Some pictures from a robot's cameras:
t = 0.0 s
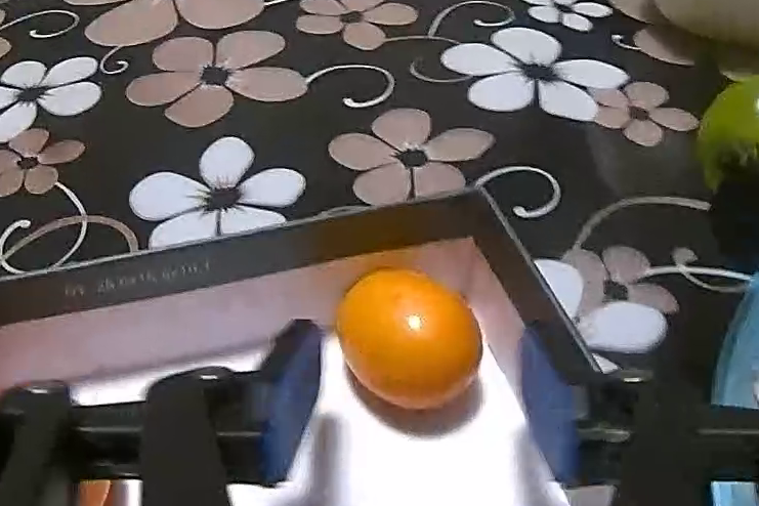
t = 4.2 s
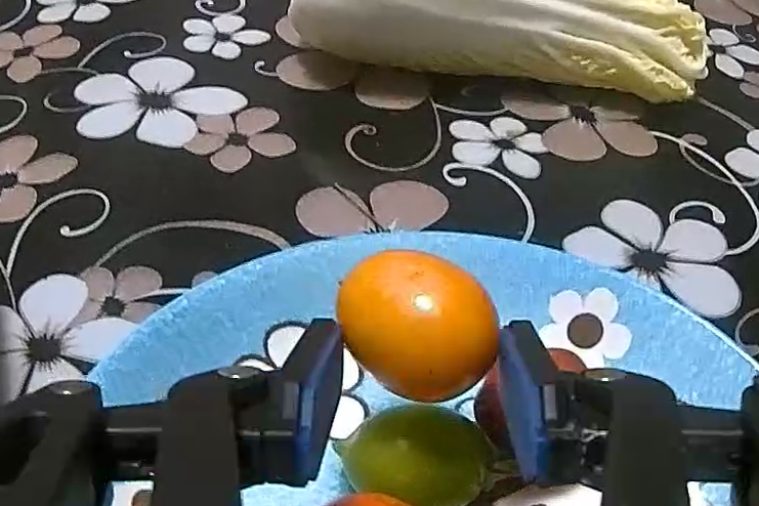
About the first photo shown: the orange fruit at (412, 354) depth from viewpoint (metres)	0.168
